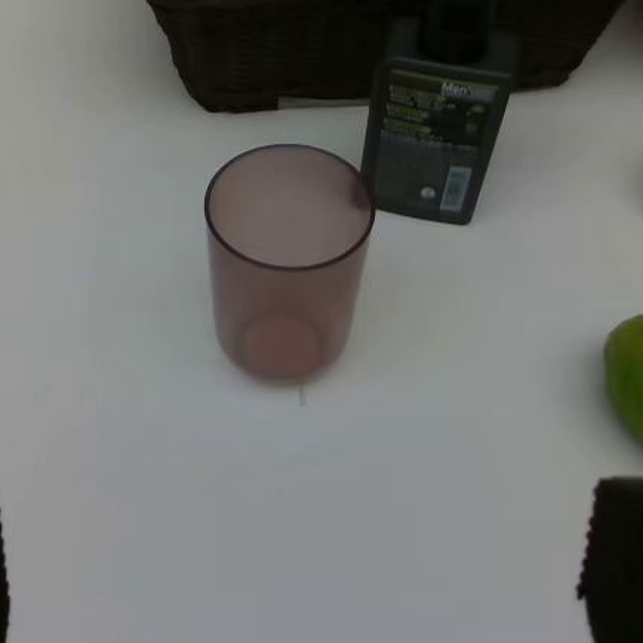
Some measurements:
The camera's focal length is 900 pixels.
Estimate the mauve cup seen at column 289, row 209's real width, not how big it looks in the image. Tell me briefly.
Around 6.1 cm, I'd say.

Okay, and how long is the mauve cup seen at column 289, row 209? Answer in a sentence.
I make the mauve cup seen at column 289, row 209 about 10.8 cm.

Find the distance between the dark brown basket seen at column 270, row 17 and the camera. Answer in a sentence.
The camera is 46.4 cm from the dark brown basket seen at column 270, row 17.

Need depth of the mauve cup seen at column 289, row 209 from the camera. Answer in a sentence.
I'd estimate 38.9 cm.

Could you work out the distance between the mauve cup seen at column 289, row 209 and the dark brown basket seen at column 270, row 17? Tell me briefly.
Around 13.0 cm, point to point.

